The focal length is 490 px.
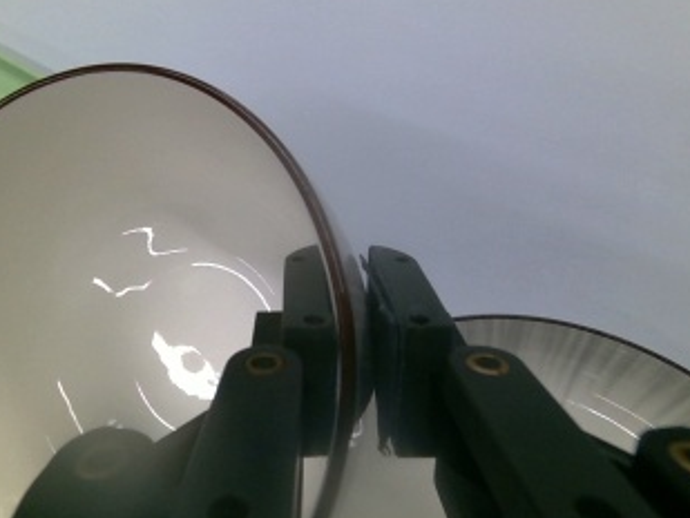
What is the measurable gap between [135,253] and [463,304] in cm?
12.7

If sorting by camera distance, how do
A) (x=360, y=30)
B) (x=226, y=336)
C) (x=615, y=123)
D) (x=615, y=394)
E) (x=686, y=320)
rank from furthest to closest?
(x=360, y=30) → (x=615, y=123) → (x=686, y=320) → (x=615, y=394) → (x=226, y=336)

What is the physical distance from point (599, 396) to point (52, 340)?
0.557 feet

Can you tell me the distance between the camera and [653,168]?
21.1 centimetres

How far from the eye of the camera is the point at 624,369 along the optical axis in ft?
0.522

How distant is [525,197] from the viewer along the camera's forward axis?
21.3cm

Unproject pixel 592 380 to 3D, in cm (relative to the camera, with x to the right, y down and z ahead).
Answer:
(7.9, 3.9, 16.3)

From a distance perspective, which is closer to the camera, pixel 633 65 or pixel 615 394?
pixel 615 394

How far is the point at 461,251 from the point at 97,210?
14.2 centimetres

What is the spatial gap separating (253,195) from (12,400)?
0.090 meters

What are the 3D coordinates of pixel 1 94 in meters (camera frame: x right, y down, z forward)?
(-0.207, -0.099, 0.273)

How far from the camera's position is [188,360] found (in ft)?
0.457

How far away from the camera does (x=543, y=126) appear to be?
8.81 inches

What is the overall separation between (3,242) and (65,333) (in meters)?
0.031

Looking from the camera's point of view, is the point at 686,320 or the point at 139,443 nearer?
the point at 139,443

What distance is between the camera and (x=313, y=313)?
2.98 inches

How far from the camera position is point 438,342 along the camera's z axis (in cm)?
7.4

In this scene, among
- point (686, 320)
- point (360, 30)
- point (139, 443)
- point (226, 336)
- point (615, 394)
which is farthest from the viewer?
point (360, 30)

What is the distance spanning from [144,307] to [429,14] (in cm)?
21.2

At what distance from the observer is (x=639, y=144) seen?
0.215 metres

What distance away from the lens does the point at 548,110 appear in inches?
8.92

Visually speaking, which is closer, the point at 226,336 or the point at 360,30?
the point at 226,336

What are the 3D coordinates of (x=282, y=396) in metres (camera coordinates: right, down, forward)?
(-0.008, 0.017, 0.061)
